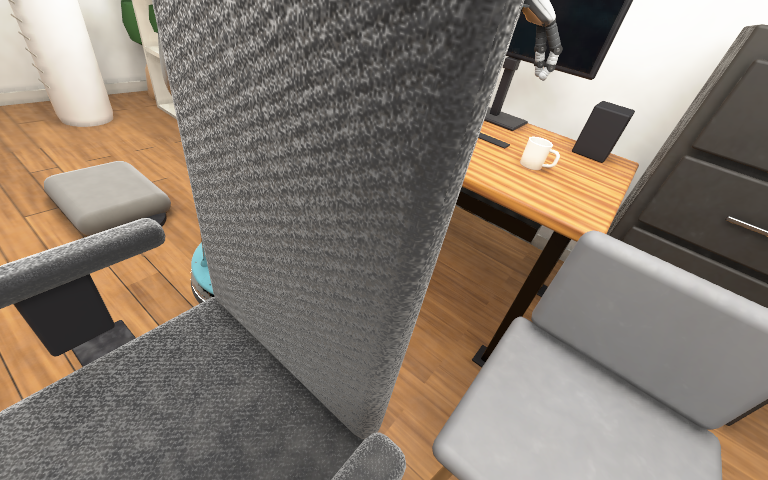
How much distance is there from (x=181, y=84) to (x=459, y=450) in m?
0.775

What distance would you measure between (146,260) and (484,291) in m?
1.581

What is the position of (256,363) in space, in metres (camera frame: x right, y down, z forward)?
(-0.257, 0.249, 0.699)

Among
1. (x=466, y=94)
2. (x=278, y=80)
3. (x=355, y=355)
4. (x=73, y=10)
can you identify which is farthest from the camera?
(x=73, y=10)

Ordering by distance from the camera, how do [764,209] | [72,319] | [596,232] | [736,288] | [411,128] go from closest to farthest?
[411,128]
[72,319]
[596,232]
[764,209]
[736,288]

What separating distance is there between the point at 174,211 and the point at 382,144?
6.232 ft

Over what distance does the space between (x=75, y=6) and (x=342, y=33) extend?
2.869m

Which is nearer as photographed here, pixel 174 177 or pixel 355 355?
pixel 355 355

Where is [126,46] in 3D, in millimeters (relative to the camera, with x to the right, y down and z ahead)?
(-2117, -1591, 2853)

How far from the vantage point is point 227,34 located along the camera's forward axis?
0.373 meters

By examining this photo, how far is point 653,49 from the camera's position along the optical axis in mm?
1451

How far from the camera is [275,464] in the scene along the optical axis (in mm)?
568

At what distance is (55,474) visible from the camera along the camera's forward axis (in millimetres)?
514

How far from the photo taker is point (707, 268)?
3.803 feet

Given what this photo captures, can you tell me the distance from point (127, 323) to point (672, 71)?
238.5 centimetres

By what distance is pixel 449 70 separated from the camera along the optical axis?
0.790ft

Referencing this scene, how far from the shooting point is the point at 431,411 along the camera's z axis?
121.3 centimetres

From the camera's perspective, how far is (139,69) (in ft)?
9.836

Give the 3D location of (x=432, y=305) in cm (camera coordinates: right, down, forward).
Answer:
(22.4, 30.3, 160.6)

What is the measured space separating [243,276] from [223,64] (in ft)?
1.160

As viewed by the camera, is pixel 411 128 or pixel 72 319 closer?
pixel 411 128

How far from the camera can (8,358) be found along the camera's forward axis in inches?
44.47

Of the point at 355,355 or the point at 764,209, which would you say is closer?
the point at 355,355
